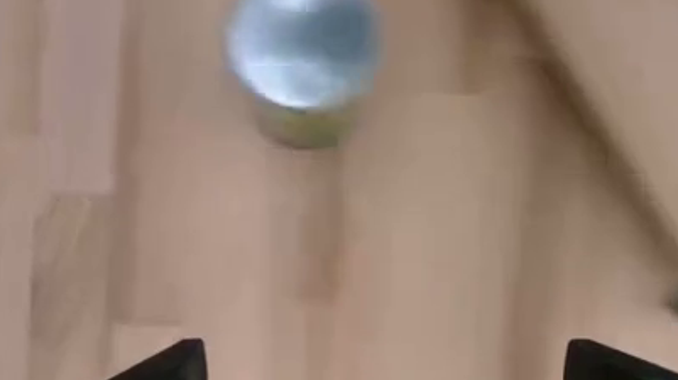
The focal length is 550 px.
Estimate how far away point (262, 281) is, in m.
0.34
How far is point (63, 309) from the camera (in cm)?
33.8
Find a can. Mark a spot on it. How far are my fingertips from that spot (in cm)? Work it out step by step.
Where the fingertips would meet: pixel (395, 359), depth ≈ 10.9 cm
Can: pixel (303, 41), depth ≈ 24.9 cm
Forward = object depth - fingertip depth = 24.9 - 10.9 = 14.0 cm
Right of the fingertips ≈ -2.8 cm
Down from the fingertips ≈ -12.0 cm
Total distance = sqrt(forward^2 + right^2 + down^2) = sqrt(14.0^2 + (-2.8)^2 + (-12.0)^2) = 18.7 cm
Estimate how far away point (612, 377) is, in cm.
9.2
